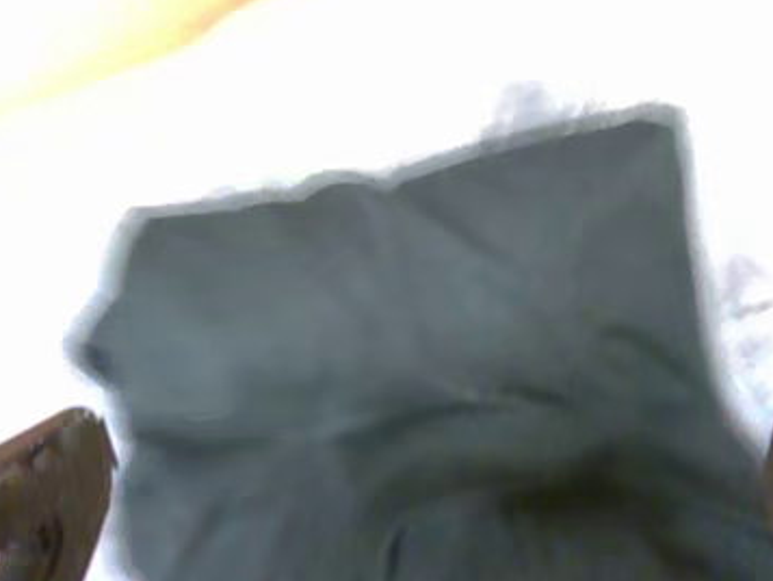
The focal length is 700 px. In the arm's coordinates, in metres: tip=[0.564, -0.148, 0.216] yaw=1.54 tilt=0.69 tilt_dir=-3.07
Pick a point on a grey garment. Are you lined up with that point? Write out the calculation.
Grey garment: pixel (397, 358)
Spot straight below the gripper: (469, 410)
Gap right in the image ≈ -0.020 m
Gap up in the image ≈ 0.014 m
Image right, in the arm's axes = (cos(yaw), sin(yaw)) = (cos(1.54), sin(1.54)) = (0.031, 1.000)
Image up, in the arm's axes = (-sin(yaw), cos(yaw)) = (-1.000, 0.031)
Move = gap right × image right + gap up × image up = -0.020 × (0.031, 1.000) + 0.014 × (-1.000, 0.031) = (-0.015, -0.020) m
Goal = tip + move = (0.564, -0.148) + (-0.015, -0.020) = (0.549, -0.168) m
Distance to move = √((-0.015)² + (-0.020)²) = 0.025 m
Lined up (within 0.02 m)? 0.025 ≥ 0.02, so no
